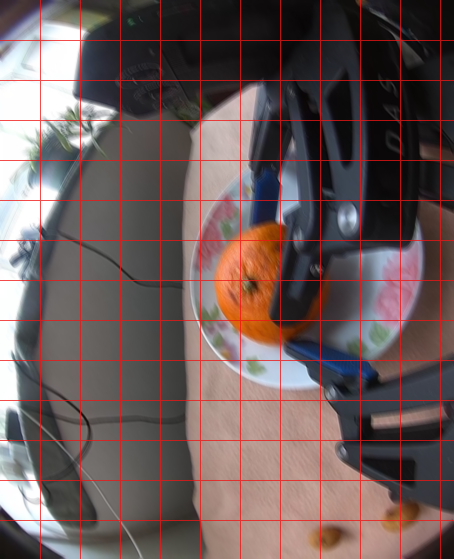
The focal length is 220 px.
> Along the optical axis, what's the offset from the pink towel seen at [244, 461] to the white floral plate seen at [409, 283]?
about -0.056 meters
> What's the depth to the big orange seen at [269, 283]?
about 0.102 meters
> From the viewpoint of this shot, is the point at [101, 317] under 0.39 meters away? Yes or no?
yes
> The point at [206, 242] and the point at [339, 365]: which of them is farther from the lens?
the point at [206, 242]
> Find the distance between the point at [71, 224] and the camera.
about 0.271 meters
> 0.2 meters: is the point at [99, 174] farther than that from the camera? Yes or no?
yes
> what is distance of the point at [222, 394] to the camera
about 0.174 meters
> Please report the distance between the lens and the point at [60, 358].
about 0.209 meters
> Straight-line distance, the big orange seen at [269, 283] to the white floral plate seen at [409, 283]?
about 0.075 meters
